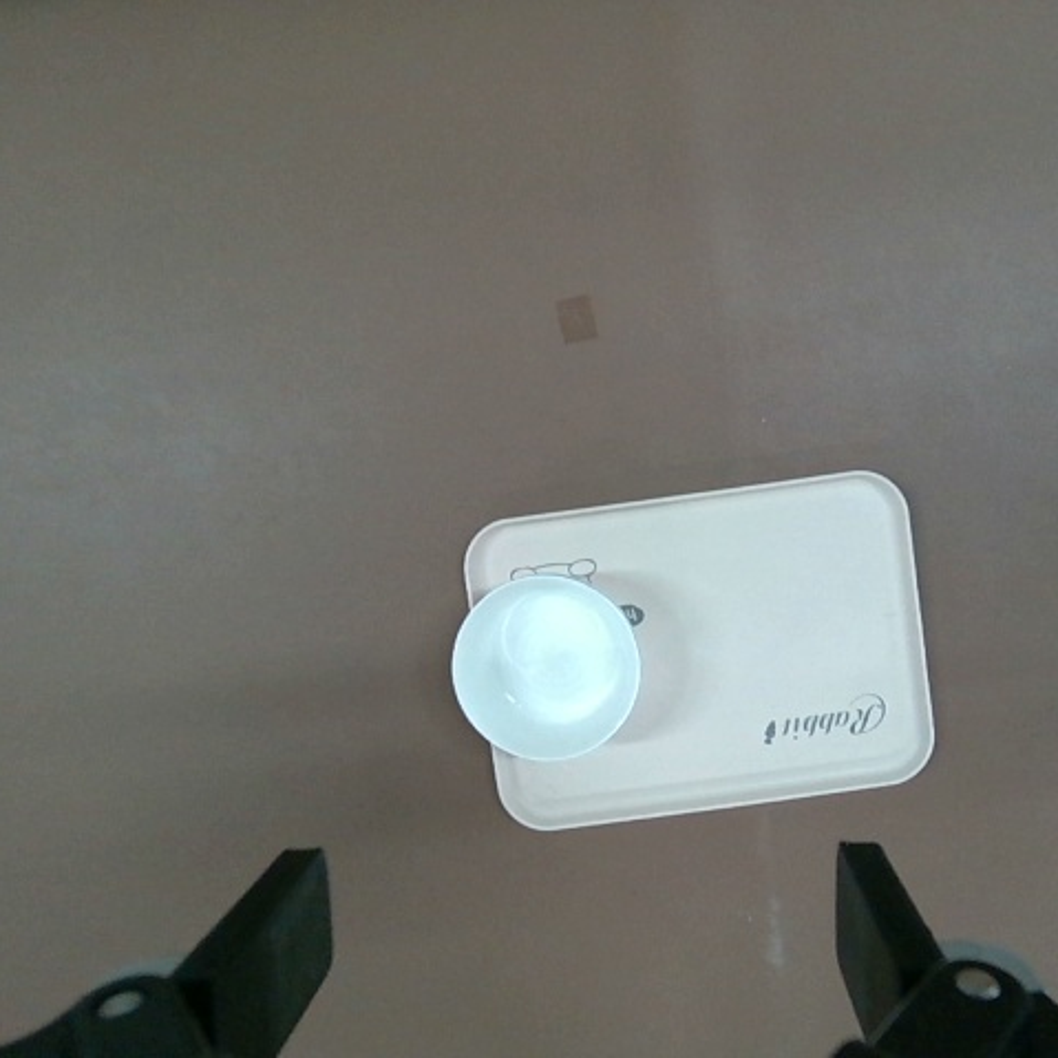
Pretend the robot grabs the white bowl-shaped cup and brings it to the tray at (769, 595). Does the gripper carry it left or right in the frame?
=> Right
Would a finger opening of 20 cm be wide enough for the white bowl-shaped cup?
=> Yep
